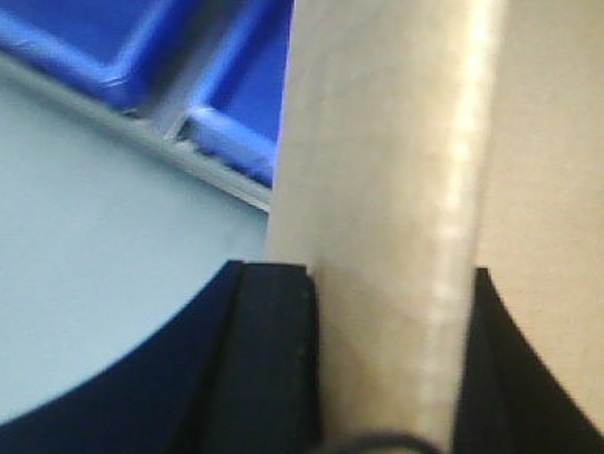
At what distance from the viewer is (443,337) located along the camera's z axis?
81mm

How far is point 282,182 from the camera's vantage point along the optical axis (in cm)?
19.0

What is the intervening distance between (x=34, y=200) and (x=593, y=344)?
1.006m

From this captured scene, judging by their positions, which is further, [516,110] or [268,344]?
[516,110]

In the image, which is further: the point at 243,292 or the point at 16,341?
the point at 16,341

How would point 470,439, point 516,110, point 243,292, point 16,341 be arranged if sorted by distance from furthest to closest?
point 16,341
point 516,110
point 243,292
point 470,439

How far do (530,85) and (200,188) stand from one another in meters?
0.893

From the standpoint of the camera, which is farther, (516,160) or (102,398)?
(516,160)

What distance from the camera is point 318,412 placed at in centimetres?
9.5

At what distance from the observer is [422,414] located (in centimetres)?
8.0

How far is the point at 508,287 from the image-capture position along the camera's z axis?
31.3cm

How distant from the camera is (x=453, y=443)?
0.255 ft

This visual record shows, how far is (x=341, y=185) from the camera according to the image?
0.111 m

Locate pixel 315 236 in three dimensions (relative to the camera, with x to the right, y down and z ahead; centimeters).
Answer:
(0.2, 0.1, 12.6)

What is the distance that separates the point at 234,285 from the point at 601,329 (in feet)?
0.842

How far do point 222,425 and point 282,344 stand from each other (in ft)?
0.053

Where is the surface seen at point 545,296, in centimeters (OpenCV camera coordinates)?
(10.1, 2.9, 31.8)

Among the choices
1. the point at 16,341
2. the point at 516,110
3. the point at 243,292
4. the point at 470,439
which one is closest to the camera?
the point at 470,439

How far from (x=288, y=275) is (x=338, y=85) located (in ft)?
0.108

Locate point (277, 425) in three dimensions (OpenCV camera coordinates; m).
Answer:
(-0.002, 0.020, 0.083)

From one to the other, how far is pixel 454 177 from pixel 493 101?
238 millimetres

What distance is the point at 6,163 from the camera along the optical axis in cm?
116.3

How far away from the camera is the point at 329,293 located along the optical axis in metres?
0.105
